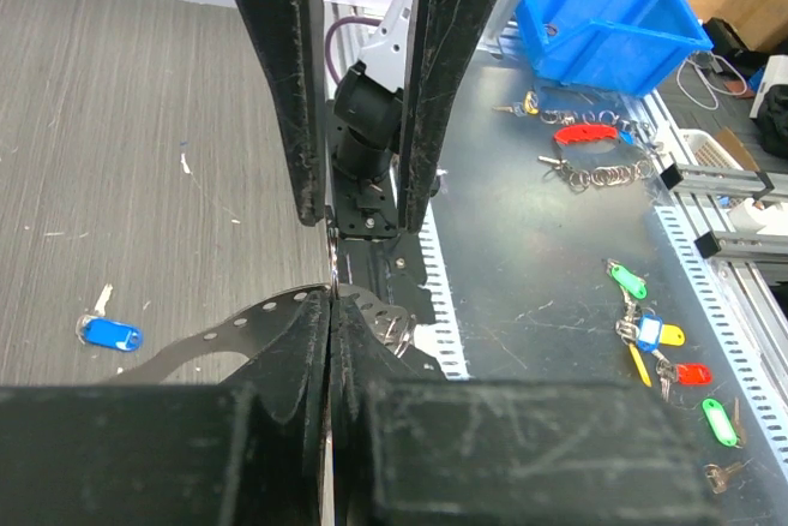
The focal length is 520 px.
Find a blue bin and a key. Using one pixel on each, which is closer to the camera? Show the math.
Blue bin: pixel (609, 27), depth ≈ 70.3 cm
Key: pixel (722, 472), depth ≈ 51.6 cm
Depths: 51.6 < 70.3
Answer: key
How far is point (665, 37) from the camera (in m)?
0.729
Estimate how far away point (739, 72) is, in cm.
261.2
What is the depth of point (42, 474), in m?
0.031
